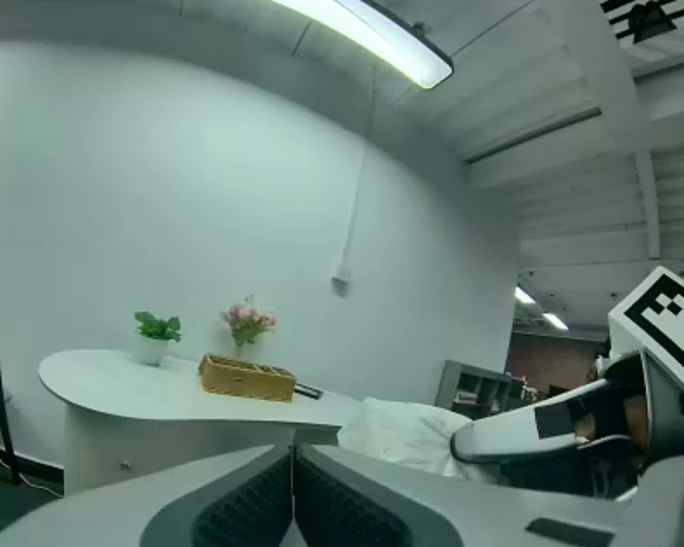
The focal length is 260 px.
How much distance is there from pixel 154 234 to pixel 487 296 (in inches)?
101.50

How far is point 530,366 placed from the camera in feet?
14.95

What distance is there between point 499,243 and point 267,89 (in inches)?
95.32

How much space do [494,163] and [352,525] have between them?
279.0 centimetres

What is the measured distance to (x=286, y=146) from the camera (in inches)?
54.64

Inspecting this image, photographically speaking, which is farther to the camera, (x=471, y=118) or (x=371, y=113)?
(x=471, y=118)

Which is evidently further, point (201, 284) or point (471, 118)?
point (471, 118)

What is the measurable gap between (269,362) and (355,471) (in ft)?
4.05

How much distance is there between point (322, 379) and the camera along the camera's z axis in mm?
1347

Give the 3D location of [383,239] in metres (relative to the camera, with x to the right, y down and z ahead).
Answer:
(0.262, -0.214, 1.683)

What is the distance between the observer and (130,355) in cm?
79.2

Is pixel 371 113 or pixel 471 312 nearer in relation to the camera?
pixel 371 113

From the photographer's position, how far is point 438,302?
193.4cm

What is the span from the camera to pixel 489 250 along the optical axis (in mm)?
2421

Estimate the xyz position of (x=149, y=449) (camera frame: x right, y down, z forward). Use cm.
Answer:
(-39.5, 36.1, 37.3)

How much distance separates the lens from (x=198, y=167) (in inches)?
44.07

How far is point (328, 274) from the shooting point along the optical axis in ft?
4.71
